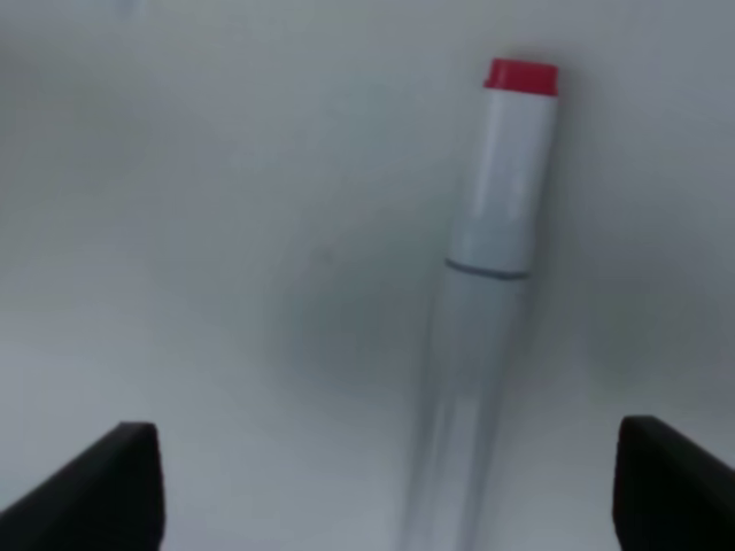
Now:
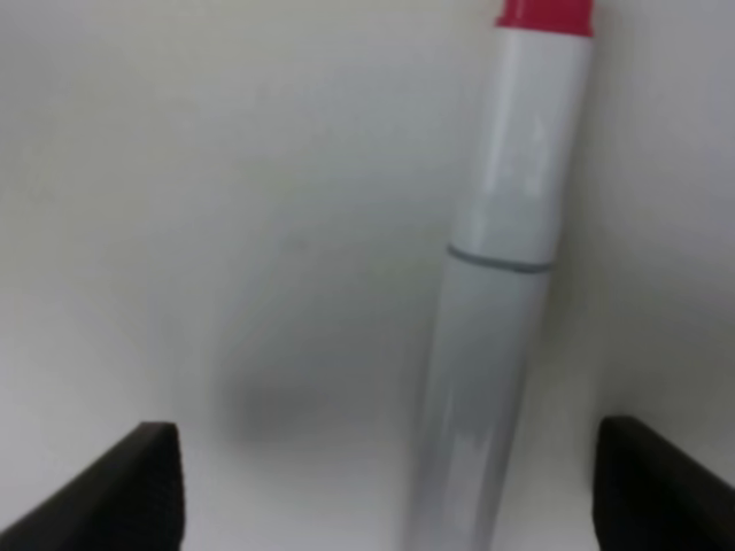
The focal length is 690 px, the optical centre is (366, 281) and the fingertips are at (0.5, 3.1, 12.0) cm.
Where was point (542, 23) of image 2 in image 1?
[519, 86]
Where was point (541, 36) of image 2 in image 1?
[518, 96]
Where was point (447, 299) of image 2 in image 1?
[443, 301]
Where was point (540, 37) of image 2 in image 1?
[517, 97]
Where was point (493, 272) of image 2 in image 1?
[479, 279]
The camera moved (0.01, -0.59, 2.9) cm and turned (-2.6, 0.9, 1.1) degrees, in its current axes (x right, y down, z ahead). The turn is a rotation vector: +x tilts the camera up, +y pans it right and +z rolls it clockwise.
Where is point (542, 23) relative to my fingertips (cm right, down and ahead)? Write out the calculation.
In image 1: (519, 86)
Lens distortion: small
Without the rotation = (519, 86) rotated by (2.6, -0.9, -1.1) degrees = (506, 50)
Disparity in x = 506 - 542 = -36 px
Pixels from centre = 506 - 366 = 140 px
Depth = (focal length × move right - pixels from centre × move ahead) / disparity = (690 × 0.01 - 140 × 2.9) / (-36) = (6.9 - 406) / (-36) = -399.1 / (-36) = 11.1 cm
Right of the camera = (x - centre x) × depth / focal length = (542 - 366) × 11.1 / 690 = 2.8 cm
Down from the camera = (y - centre y) × depth / focal length = (23 - 281) × 11.1 / 690 = -4.2 cm
Offset = (right, down, depth) - fingertips = (2.8, -4.2, 11.1) - (0.5, 3.1, 12.0) = (2.3, -7.3, -0.9) cm
Between the fingers? no
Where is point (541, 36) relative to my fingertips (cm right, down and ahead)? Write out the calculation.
In image 1: (518, 96)
Lens distortion: small
Without the rotation = (518, 96) rotated by (2.6, -0.9, -1.1) degrees = (505, 60)
Disparity in x = 505 - 541 = -36 px
Pixels from centre = 505 - 366 = 139 px
Depth = (focal length × move right - pixels from centre × move ahead) / disparity = (690 × 0.01 - 139 × 2.9) / (-36) = (6.9 - 403.1) / (-36) = -396.2 / (-36) = 11.0 cm
Right of the camera = (x - centre x) × depth / focal length = (541 - 366) × 11.0 / 690 = 2.8 cm
Down from the camera = (y - centre y) × depth / focal length = (36 - 281) × 11.0 / 690 = -3.9 cm
Offset = (right, down, depth) - fingertips = (2.8, -3.9, 11.0) - (0.5, 3.1, 12.0) = (2.3, -7.0, -1.0) cm
Between the fingers? no
